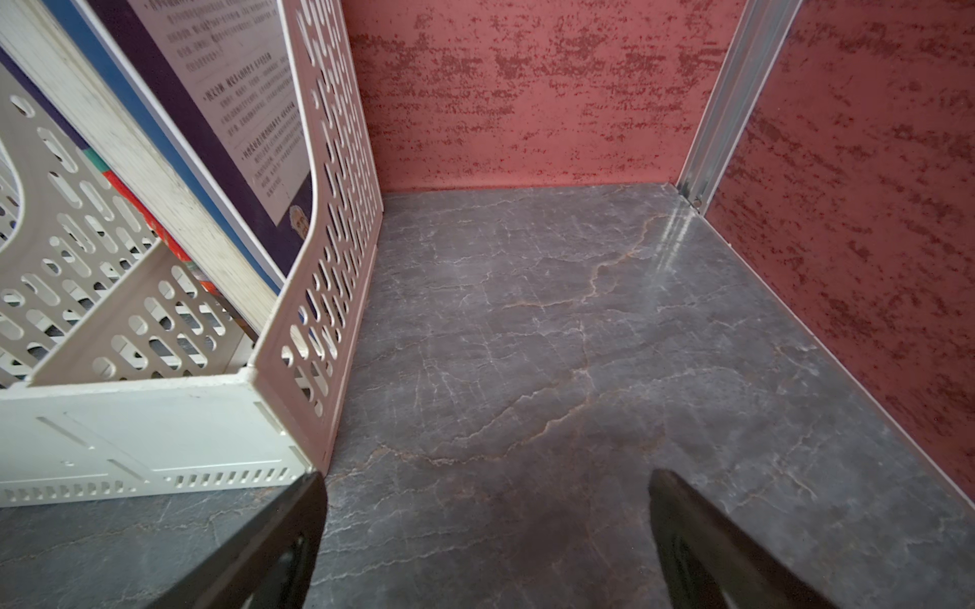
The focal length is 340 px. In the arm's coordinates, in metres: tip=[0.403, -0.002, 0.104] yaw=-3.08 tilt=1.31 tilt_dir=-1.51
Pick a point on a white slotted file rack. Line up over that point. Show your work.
White slotted file rack: at (158, 315)
Spot straight below the gripper: (488, 581)
Error right in the picture ~ -0.186 m
Error up in the picture ~ 0.102 m
Picture right, in the arm's axes = (cos(yaw), sin(yaw)) = (cos(-3.08), sin(-3.08)) = (-0.998, -0.062)
Picture up, in the arm's axes = (-sin(yaw), cos(yaw)) = (0.062, -0.998)
Move = error right * picture right + error up * picture up = -0.186 * (-0.998, -0.062) + 0.102 * (0.062, -0.998) = (0.192, -0.090) m
New position = tip + move = (0.403, -0.002) + (0.192, -0.090) = (0.595, -0.092) m
Distance to move = sqrt(0.192**2 + (-0.090)**2) = 0.212 m
Lined up to begin with (within 0.02 m)? 0.212 >= 0.02, so no
